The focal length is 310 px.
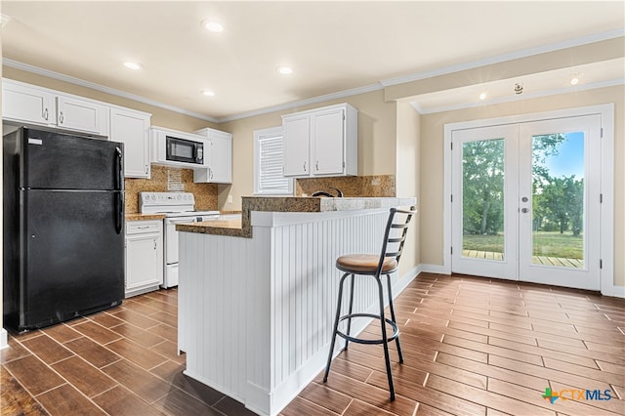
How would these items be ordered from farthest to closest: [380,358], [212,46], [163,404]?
1. [212,46]
2. [380,358]
3. [163,404]

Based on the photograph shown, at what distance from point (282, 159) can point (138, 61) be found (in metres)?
2.13

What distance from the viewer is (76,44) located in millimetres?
2770

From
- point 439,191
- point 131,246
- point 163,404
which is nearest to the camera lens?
point 163,404

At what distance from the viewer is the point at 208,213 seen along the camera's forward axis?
4.42 meters

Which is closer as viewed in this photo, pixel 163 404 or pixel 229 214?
pixel 163 404

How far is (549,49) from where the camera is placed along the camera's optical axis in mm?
2822

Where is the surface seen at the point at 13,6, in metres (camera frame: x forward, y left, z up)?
(2.23, 2.13, 1.43)

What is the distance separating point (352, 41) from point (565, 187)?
10.7 feet

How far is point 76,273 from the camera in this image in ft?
9.57

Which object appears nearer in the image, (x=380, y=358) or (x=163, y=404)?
(x=163, y=404)

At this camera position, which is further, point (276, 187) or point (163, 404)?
point (276, 187)

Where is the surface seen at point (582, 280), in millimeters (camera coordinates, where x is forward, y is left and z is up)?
(3820, -3291, -887)

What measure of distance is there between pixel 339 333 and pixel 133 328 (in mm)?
1912

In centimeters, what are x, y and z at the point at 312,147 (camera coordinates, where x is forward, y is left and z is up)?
(397, 1, 76)

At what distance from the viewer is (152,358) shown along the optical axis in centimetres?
219

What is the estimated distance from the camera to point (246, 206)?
5.37ft

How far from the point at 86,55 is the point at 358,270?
10.6 feet

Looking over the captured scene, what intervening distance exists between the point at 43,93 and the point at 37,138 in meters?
0.82

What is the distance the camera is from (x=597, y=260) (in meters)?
3.73

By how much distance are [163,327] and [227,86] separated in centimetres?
278

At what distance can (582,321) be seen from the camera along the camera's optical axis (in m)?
2.83

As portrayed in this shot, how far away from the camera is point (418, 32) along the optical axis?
2592 millimetres
